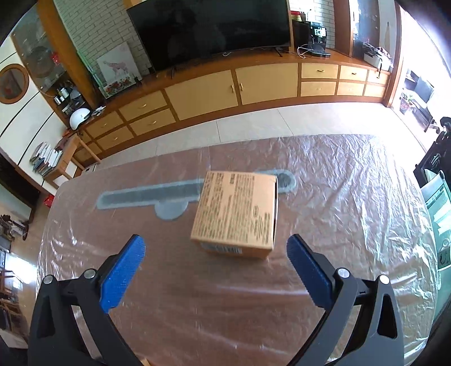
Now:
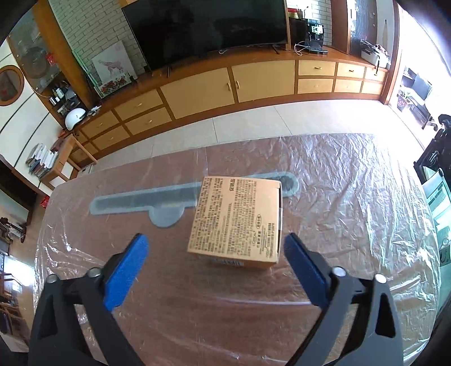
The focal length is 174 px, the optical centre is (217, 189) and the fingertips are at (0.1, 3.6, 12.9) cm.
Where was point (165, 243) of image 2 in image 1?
[169, 235]
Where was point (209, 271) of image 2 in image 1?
[210, 260]
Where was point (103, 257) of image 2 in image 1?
[108, 251]
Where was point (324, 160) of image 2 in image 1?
[320, 159]
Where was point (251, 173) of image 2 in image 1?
[251, 171]
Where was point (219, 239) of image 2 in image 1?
[219, 226]
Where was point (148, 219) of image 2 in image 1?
[154, 213]
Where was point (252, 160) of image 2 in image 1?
[253, 159]
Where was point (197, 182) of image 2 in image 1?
[200, 178]
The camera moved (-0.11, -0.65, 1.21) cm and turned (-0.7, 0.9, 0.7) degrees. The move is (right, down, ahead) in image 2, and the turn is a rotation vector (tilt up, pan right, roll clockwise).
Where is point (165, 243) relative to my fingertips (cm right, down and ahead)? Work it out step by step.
Same point in image 1: (169, 235)
Lens distortion: small
Without the rotation = (169, 235) rotated by (0.7, -0.9, -0.7) degrees = (167, 234)
Shift in y = 234 - 243 = -9 px, too small to triangulate
Estimated depth ≈ 15.7 cm
Right of the camera ≈ -5.1 cm
Down from the camera ≈ 5.3 cm
Offset = (right, down, depth) - fingertips = (-5.1, 5.3, 15.7) - (0.1, 3.6, 12.9) = (-5.2, 1.7, 2.8) cm
If I closed now, would that point be between the fingertips? no
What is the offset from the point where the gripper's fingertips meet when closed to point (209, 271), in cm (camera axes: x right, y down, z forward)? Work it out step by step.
Same point in image 1: (210, 260)
Lens distortion: too large to triangulate
Estimated depth ≈ 13.6 cm
Right of the camera ≈ -0.7 cm
Down from the camera ≈ 7.0 cm
Offset = (right, down, depth) - fingertips = (-0.7, 7.0, 13.6) - (0.1, 3.6, 12.9) = (-0.8, 3.4, 0.7) cm
If I closed now, would that point be between the fingertips? no
